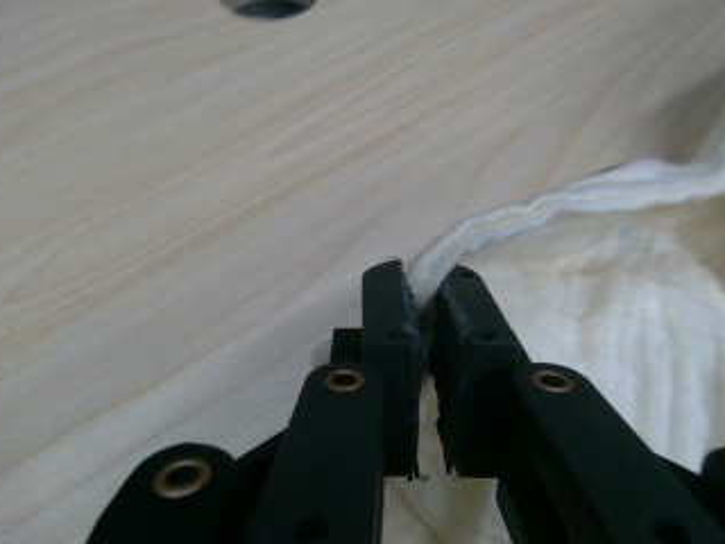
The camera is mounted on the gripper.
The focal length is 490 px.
Distance, the rolled hem at (576, 205) to pixel (449, 130)?
a. 3.1 cm
b. 6.7 cm
c. 0.7 cm
d. 1.4 cm
-> b
Could you work out the distance between pixel (451, 406) and pixel (558, 520)?
-> 2.5 cm
Please tell me the depth of the rolled hem at (576, 205) as seen from the camera.
a. 29.0 cm
b. 15.3 cm
c. 54.9 cm
-> b
What's the range from the camera to pixel (1, 345)?
a. 14.5 cm
b. 30.6 cm
-> a
